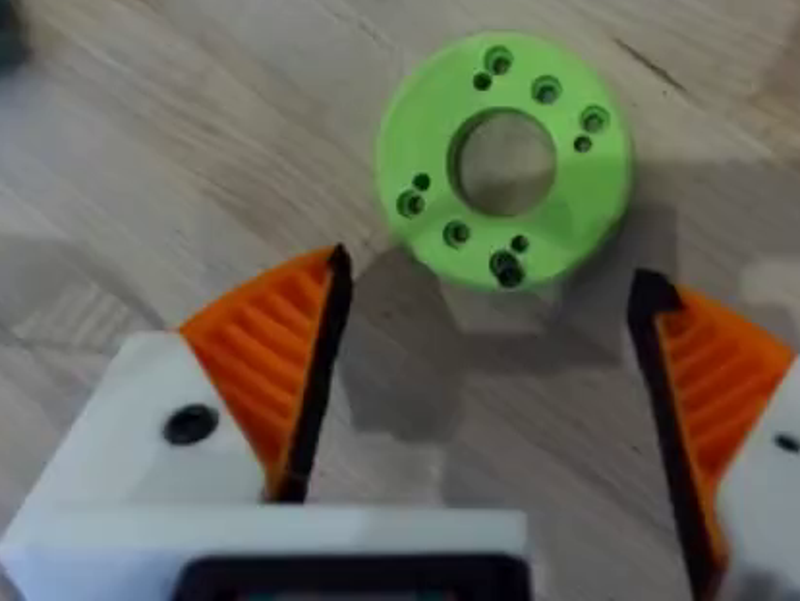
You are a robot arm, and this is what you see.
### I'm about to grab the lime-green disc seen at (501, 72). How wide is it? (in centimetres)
8.5

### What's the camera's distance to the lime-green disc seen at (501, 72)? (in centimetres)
24.7

